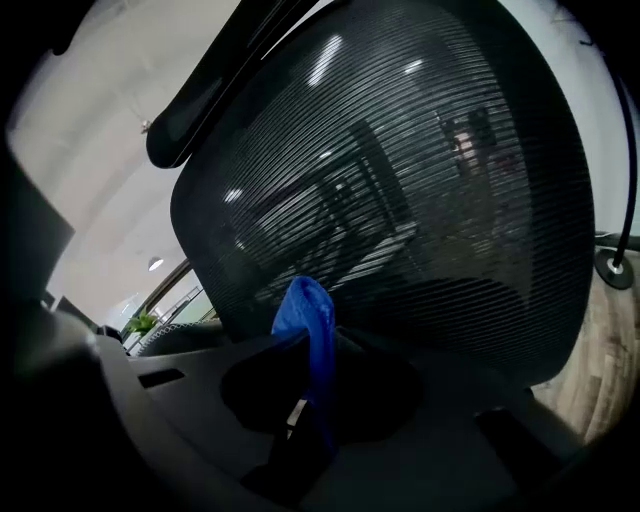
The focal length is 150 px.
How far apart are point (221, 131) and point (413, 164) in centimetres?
21.5

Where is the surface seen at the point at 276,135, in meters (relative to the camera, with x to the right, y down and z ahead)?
(-0.045, -0.112, 0.118)

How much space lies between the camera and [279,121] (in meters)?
0.112

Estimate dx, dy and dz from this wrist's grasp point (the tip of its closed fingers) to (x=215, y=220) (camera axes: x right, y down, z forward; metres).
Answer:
(-0.138, -0.099, 0.069)

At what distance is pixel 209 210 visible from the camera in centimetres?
17.6

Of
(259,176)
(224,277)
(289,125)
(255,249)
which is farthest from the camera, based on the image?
(224,277)

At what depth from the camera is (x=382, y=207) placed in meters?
0.107

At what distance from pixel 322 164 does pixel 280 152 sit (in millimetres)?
45

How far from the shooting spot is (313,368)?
0.088m

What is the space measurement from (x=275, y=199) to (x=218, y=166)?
10.5 cm

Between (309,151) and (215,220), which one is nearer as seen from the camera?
(309,151)

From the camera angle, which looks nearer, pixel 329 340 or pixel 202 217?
pixel 329 340

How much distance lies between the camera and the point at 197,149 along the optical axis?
0.511ft

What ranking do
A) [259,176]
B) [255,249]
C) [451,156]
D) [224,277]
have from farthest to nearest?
[224,277], [255,249], [259,176], [451,156]

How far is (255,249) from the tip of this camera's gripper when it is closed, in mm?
107

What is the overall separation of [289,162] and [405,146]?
94 millimetres

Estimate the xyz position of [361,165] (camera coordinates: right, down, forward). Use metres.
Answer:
(0.028, -0.066, 0.102)

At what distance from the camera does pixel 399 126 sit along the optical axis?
0.078m

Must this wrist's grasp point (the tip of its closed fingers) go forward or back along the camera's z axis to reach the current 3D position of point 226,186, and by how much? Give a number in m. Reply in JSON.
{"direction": "forward", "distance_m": 0.049}

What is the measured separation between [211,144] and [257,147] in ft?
0.293

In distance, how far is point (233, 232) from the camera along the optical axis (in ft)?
0.552

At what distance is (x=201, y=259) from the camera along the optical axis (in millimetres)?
206

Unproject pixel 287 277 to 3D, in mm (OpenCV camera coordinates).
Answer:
(-39, 25, 158)

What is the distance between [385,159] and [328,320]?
12.1 centimetres

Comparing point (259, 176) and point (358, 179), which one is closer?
point (358, 179)

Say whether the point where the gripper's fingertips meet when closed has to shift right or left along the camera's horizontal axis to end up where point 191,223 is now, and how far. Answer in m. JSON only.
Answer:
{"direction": "left", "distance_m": 0.207}

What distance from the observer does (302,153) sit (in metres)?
0.115
